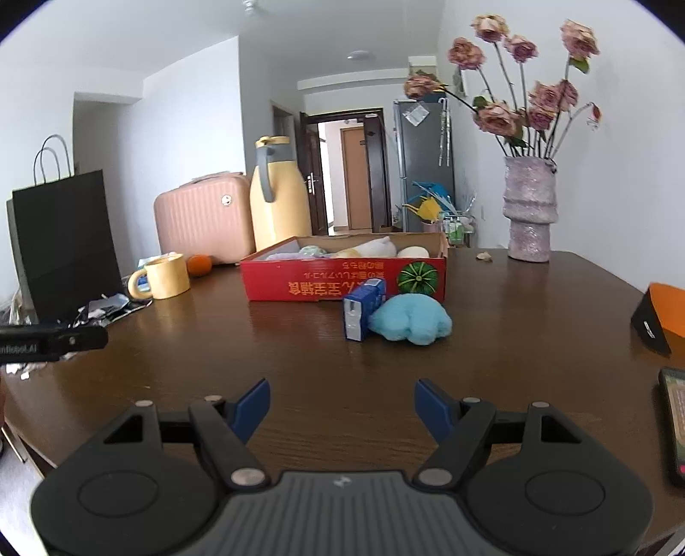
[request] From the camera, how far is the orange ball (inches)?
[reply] 28.9 inches
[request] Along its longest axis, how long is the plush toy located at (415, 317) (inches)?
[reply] 3.5 inches
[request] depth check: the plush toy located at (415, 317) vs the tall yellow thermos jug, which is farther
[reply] the tall yellow thermos jug
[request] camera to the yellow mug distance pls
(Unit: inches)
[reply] 23.5 inches
